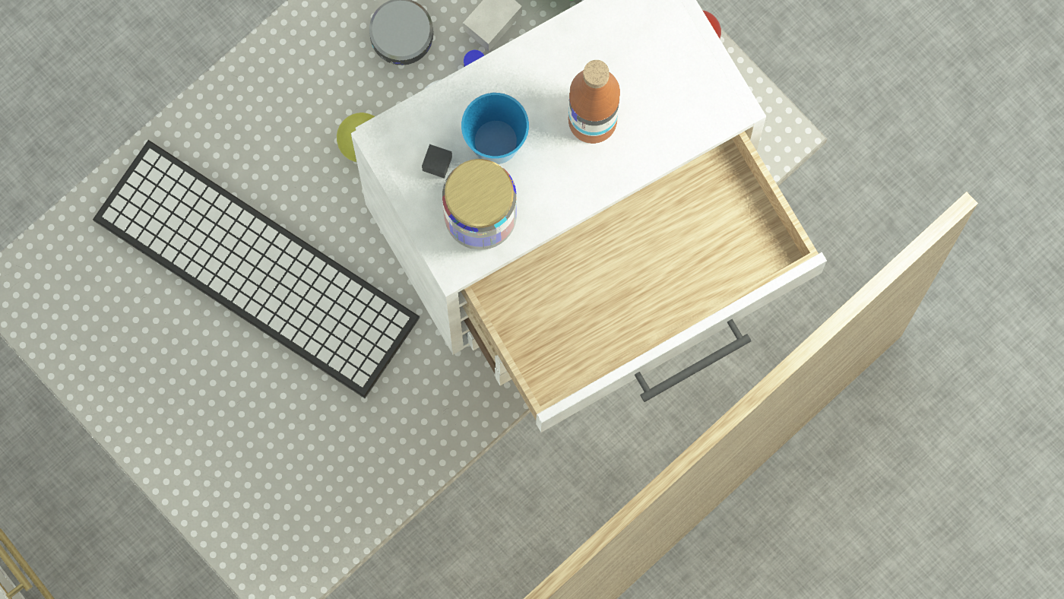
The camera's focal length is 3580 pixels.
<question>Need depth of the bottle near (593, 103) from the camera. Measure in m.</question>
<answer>4.2m from the camera.</answer>
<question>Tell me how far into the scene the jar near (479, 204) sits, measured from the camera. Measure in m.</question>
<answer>4.2m, roughly.</answer>
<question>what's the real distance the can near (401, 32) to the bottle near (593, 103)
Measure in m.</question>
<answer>0.6m or so.</answer>
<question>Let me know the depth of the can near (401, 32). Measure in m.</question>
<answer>The can near (401, 32) sits about 4.8m away.</answer>
